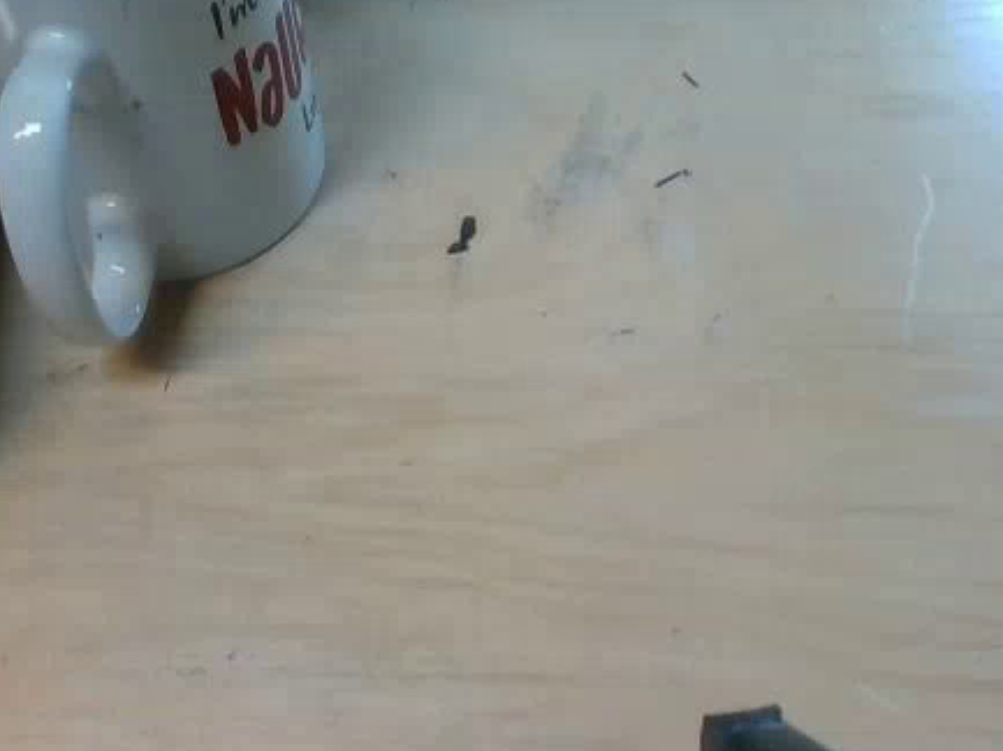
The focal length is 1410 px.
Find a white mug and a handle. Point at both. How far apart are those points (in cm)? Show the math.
White mug: at (144, 68), depth: about 31.6 cm
Handle: at (89, 293), depth: about 32.4 cm
Difference across the image: about 5.0 cm
Depth difference = 32.4 - 31.6 = 0.8 cm
Distance = sqrt(difference across the image^2 + depth difference^2) = sqrt(5.0^2 + 0.8^2) = 5.1 cm
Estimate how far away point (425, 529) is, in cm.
32.4
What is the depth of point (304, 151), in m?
0.37
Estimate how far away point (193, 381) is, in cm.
35.8
